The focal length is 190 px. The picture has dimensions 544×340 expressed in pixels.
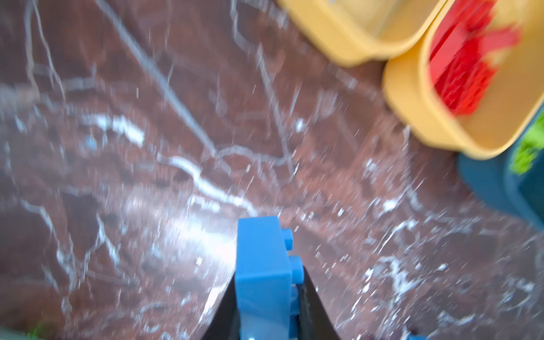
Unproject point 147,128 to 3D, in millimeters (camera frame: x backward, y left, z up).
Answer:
(-197, 127, 39)

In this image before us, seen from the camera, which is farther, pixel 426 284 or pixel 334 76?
pixel 426 284

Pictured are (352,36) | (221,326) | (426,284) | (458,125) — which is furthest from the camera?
(426,284)

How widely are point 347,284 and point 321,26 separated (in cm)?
30.9

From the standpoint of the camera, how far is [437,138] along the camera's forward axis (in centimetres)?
23.4

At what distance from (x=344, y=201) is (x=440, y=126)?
0.130 meters

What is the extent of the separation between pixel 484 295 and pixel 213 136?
53.7cm

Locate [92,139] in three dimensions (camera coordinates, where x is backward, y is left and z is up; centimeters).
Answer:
(-18.9, 17.7, 2.7)

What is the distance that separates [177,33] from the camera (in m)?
0.190

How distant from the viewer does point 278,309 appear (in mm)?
69

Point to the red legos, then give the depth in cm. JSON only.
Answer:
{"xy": [468, 58], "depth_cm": 23.5}

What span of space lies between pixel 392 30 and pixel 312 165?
0.165 meters

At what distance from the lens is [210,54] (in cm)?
19.9

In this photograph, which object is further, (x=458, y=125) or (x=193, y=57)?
(x=458, y=125)

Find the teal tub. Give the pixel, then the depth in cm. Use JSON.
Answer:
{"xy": [495, 189], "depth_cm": 24.3}

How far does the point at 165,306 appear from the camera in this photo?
23.0 cm

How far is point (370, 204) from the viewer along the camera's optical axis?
26.8 centimetres

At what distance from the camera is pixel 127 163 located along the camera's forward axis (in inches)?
7.80

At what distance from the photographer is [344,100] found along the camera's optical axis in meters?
0.236
